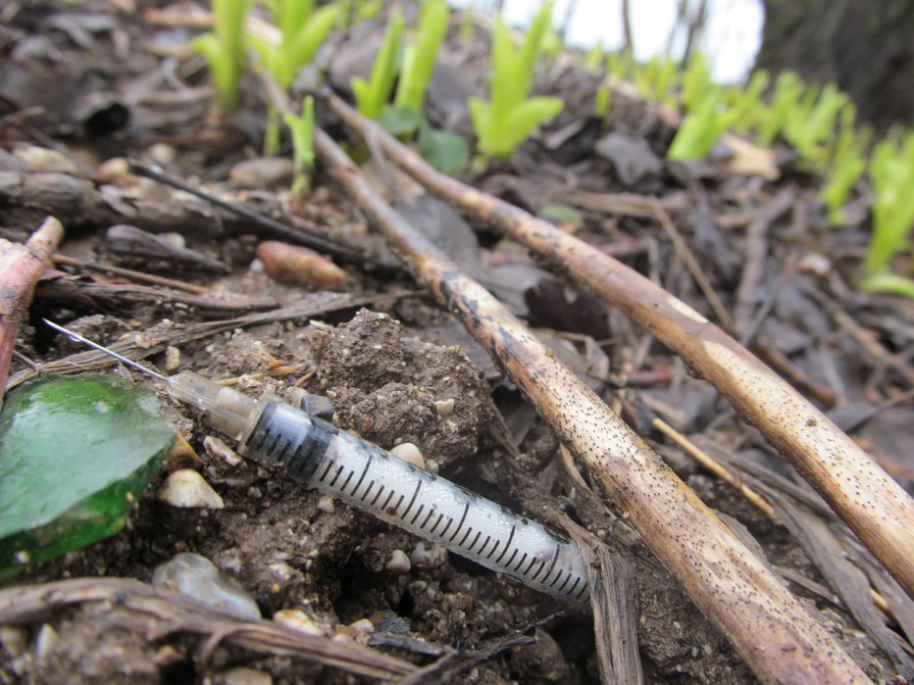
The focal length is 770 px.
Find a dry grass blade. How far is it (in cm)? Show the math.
Pixel: (194, 333)
Edge pixels: (9, 380), (400, 295)
Apparent size = √((400 − 9)² + (380 − 295)²) = 400 px
True size ≈ 4.6 cm
Distance from the camera = focal length × true size / apparent size = 770 × 4.6 / 400 = 8.9 cm
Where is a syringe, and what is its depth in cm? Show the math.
Pixel: (381, 484)
Edge pixels: (44, 319), (585, 582)
Apparent size = √((585 − 44)² + (582 − 319)²) = 602 px
True size ≈ 5.9 cm
Distance from the camera = focal length × true size / apparent size = 770 × 5.9 / 602 = 7.5 cm
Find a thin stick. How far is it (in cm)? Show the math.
Pixel: (253, 217)
Edge pixels: (129, 166), (365, 260)
Apparent size = √((365 − 129)² + (260 − 166)²) = 254 px
True size ≈ 3.7 cm
Distance from the camera = focal length × true size / apparent size = 770 × 3.7 / 254 = 11.2 cm
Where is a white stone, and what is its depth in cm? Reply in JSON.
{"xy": [189, 491], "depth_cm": 7.0}
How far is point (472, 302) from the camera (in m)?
0.09
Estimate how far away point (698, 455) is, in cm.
9.8
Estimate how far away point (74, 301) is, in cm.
8.9
